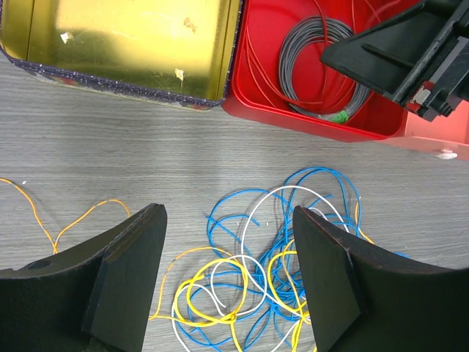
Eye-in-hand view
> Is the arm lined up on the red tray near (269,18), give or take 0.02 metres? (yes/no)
no
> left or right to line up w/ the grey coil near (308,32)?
right
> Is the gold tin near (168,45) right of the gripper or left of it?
left
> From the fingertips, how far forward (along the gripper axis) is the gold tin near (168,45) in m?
0.191
